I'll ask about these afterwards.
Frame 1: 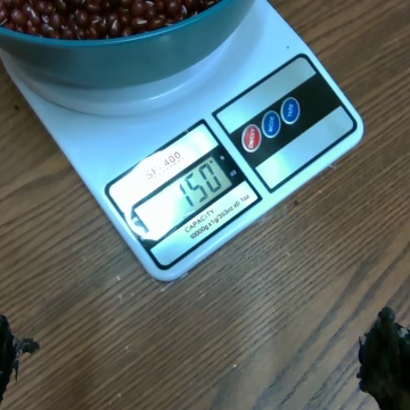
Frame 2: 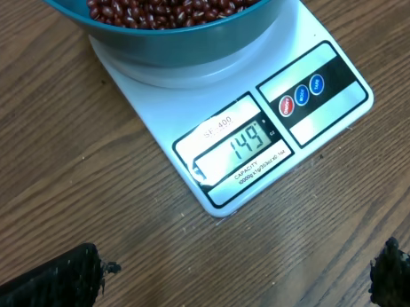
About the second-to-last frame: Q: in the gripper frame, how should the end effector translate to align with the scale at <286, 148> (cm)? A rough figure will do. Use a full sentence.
To face the scale at <286, 148> head-on, the hand should translate 5 cm right and 1 cm up.
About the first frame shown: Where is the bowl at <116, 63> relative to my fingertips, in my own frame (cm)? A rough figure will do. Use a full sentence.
To touch the bowl at <116, 63>, the robot must shift its gripper 3 cm left, 6 cm up and 8 cm forward.
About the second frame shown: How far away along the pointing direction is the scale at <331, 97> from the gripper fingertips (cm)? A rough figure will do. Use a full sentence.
Along where the gripper points, the separation between its tips and the scale at <331, 97> is 14 cm.
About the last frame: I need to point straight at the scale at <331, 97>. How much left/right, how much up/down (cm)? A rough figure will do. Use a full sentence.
Lining the jaws up with the scale at <331, 97> requires a translation of 7 cm right and 2 cm up.
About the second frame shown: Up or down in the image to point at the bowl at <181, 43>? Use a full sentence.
To aim directly at the bowl at <181, 43>, the end effector must shift, in its own camera frame, up.
